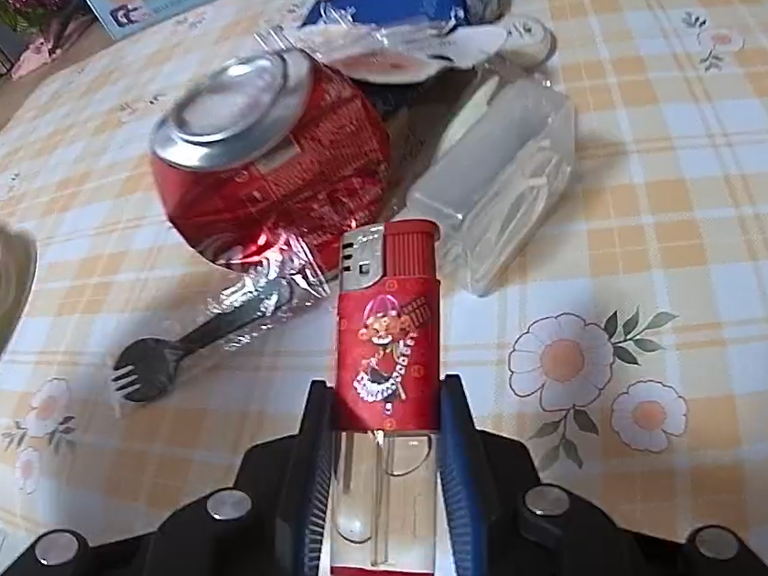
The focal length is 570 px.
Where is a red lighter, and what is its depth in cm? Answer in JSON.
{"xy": [384, 505], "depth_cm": 10.9}
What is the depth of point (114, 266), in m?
0.329
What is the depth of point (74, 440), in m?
0.249
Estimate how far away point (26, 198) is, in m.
0.462
